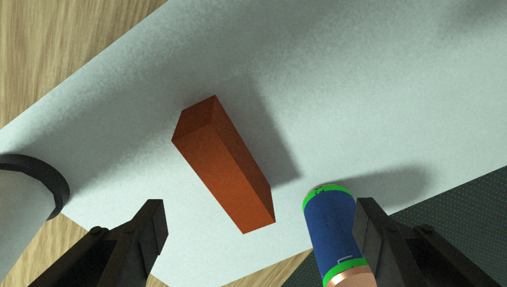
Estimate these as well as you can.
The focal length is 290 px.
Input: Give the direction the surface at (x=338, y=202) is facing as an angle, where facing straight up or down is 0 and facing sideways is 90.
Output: 90 degrees.
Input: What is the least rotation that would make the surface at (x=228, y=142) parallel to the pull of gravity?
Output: 0 degrees.
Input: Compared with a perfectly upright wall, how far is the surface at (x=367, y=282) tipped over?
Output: 90 degrees.
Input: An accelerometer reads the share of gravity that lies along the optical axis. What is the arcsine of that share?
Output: 57 degrees.
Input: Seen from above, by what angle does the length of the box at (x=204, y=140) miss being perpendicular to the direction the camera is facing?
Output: 64 degrees.
